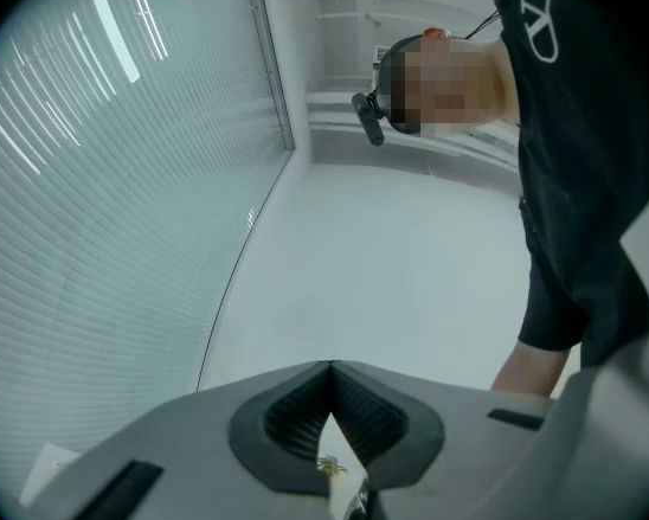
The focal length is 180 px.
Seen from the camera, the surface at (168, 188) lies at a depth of 402 millimetres.
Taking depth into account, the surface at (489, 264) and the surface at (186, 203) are 1567 millimetres apart.
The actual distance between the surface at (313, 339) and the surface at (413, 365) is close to 510 millimetres.
